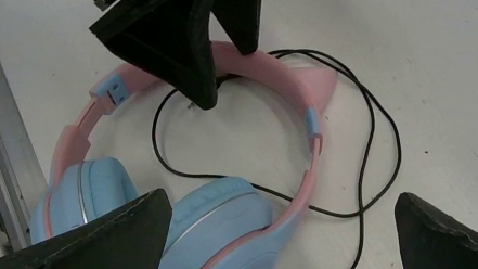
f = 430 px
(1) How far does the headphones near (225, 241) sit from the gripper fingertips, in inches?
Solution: It measures 3.6 in.
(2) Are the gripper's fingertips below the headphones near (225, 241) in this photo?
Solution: No.
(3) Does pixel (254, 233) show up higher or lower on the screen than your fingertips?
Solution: Pixel (254, 233) is lower in the image.
